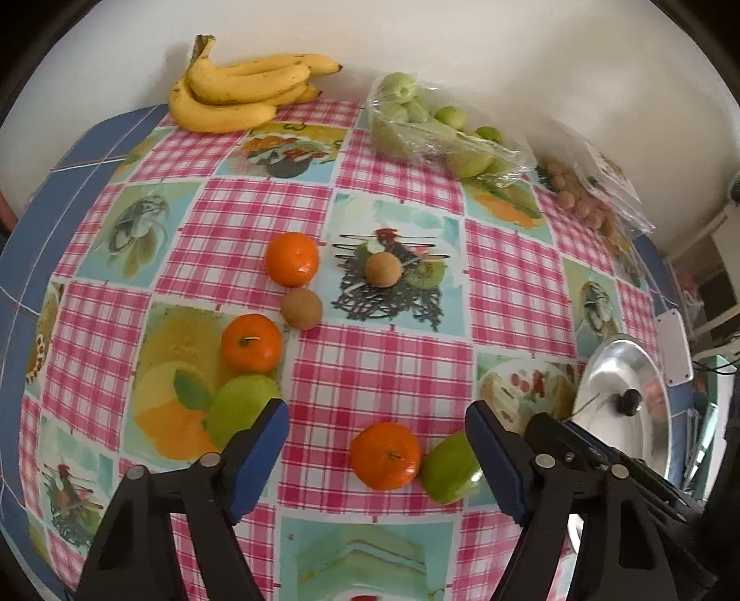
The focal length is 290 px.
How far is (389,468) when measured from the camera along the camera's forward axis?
0.13 meters

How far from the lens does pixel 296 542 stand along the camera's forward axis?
133 millimetres

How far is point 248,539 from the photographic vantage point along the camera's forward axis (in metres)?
0.13

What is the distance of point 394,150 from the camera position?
24.5 cm

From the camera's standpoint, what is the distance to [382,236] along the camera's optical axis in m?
0.22

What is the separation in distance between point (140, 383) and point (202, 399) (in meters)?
0.06

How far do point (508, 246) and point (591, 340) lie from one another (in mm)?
134

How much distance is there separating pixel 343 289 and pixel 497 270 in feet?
0.46

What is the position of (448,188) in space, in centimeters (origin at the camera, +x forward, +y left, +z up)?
(25.9, -7.5, 13.9)

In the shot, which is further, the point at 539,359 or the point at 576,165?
the point at 576,165

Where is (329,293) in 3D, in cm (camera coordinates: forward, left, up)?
(19.8, 3.2, 2.2)

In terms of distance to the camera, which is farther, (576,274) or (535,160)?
(576,274)

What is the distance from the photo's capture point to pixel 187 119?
0.705ft

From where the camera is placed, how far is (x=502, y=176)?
24.9 centimetres

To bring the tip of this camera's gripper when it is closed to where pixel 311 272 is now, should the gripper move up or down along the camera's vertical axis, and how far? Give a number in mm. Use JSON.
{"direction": "up", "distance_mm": 69}

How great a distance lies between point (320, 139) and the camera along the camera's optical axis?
259 millimetres

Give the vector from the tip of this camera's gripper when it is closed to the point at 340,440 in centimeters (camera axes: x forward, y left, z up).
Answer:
(3.4, 2.1, -3.6)

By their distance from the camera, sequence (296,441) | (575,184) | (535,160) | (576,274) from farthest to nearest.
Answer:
(575,184)
(576,274)
(535,160)
(296,441)

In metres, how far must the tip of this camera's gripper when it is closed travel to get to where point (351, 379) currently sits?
0.05

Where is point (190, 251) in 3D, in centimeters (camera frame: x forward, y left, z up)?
(18.7, 14.8, 5.9)

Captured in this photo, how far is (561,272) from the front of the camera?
0.26 metres

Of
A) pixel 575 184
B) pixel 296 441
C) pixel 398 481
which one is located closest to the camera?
pixel 398 481

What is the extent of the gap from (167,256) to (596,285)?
44.5 cm

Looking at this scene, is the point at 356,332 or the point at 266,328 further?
the point at 356,332

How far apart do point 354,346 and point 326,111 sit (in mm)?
312

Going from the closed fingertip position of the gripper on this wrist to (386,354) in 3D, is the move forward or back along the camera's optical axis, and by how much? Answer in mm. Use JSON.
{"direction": "forward", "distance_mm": 59}

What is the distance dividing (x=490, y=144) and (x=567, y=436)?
0.27 m
